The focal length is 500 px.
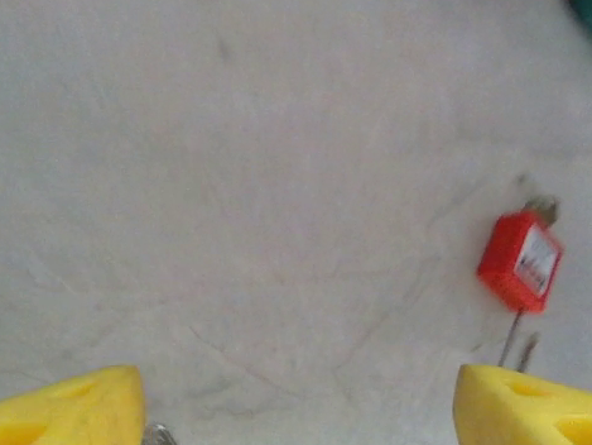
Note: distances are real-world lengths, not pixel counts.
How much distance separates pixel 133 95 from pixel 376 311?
146 mm

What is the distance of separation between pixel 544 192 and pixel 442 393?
6.23 inches

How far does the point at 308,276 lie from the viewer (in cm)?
22.2

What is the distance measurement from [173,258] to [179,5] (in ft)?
0.354

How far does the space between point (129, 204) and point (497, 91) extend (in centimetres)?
24.7

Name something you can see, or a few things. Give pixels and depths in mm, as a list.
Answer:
- red padlock [519,259]: 270 mm

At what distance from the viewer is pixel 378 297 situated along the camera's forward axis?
0.791ft

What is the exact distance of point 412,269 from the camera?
0.255m

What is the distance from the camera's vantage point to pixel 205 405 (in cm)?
19.0

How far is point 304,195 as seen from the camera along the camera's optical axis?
0.227m

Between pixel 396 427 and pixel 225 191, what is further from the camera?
pixel 396 427

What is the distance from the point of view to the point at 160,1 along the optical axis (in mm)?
204

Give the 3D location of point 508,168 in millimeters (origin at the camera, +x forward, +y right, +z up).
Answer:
(311, 134, 34)

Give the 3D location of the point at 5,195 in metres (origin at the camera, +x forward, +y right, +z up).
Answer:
(0.165, -0.097, 0.009)

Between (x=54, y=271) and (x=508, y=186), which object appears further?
(x=508, y=186)

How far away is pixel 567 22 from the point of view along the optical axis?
379 mm

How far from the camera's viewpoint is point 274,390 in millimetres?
206

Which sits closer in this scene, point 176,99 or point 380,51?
point 176,99
